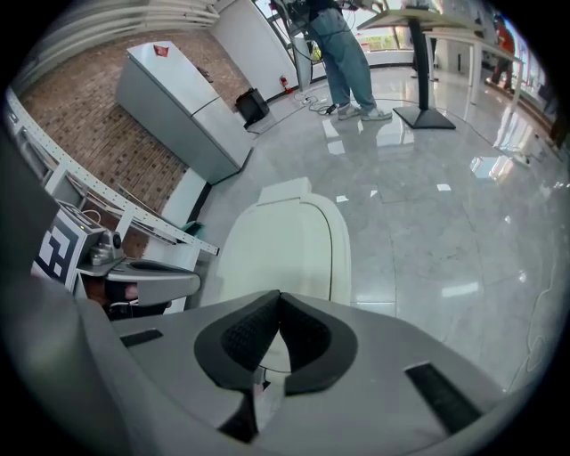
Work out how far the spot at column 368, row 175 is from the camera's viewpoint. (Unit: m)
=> 0.595 metres
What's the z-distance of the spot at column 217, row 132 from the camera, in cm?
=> 95.9 centimetres
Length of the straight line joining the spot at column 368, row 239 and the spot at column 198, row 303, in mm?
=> 1107 millimetres
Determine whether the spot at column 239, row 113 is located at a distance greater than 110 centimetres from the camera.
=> yes
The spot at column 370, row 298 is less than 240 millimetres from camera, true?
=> no
